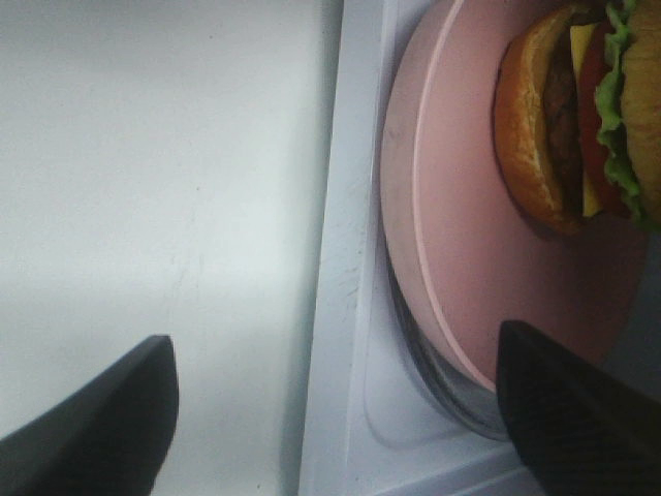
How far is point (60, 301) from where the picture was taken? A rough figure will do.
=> Around 0.19 m.
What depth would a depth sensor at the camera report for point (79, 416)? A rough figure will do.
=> Around 0.08 m.
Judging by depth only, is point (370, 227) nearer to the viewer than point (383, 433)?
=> Yes.
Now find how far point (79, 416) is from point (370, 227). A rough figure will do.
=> Around 0.14 m.
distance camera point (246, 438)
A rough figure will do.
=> Around 0.24 m.
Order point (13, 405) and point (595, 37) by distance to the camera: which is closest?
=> Point (13, 405).
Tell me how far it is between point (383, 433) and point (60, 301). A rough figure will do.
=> Around 0.15 m.
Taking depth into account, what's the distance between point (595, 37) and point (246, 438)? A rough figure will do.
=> Around 0.23 m.
